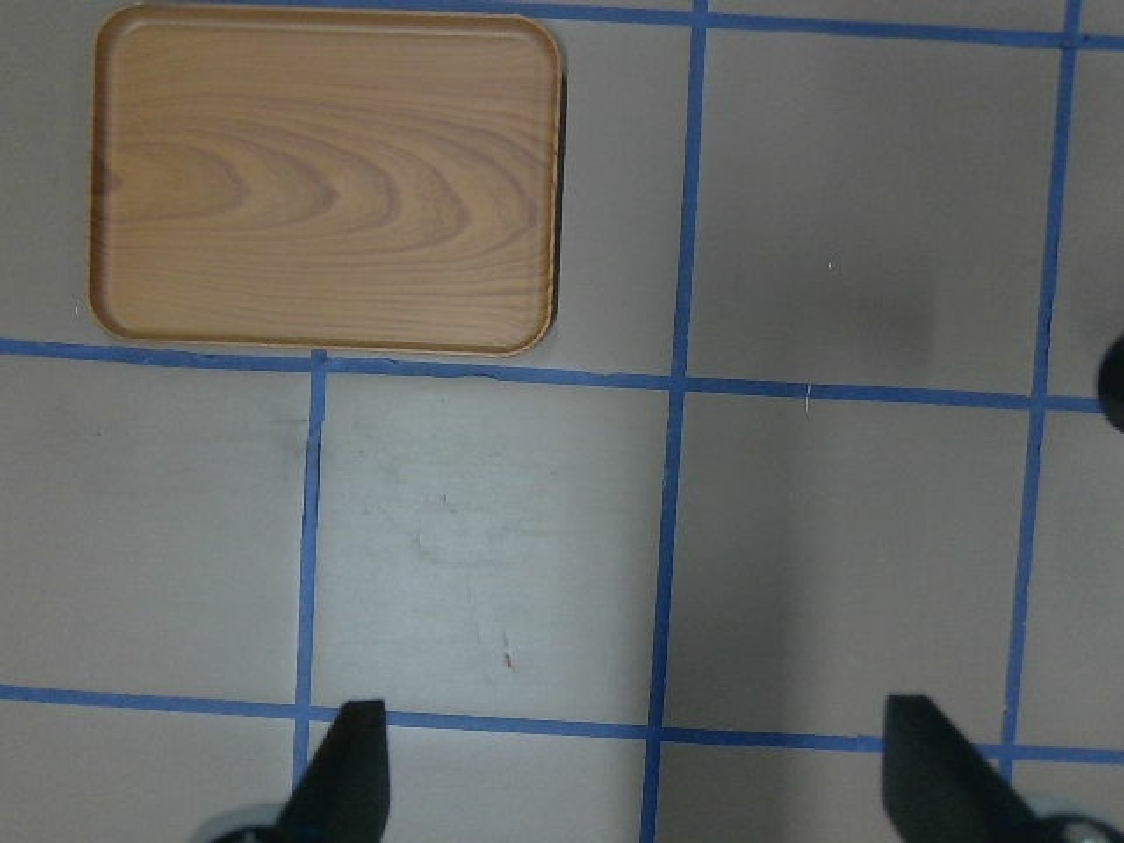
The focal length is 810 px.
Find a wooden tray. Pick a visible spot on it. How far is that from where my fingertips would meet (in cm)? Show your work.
Where the fingertips would meet: at (629, 715), depth ~ 16.0 cm
Wooden tray: at (325, 181), depth ~ 53.7 cm
Ahead = object depth - fingertip depth = 53.7 - 16.0 = 37.7 cm
Right of the fingertips ~ -17.3 cm
Down from the fingertips ~ -21.6 cm
Total distance = sqrt(ahead**2 + right**2 + down**2) = sqrt(37.7**2 + (-17.3)**2 + (-21.6)**2) = 46.8 cm
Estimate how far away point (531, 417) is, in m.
0.544
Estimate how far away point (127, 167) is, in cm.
53.7
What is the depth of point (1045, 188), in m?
0.534
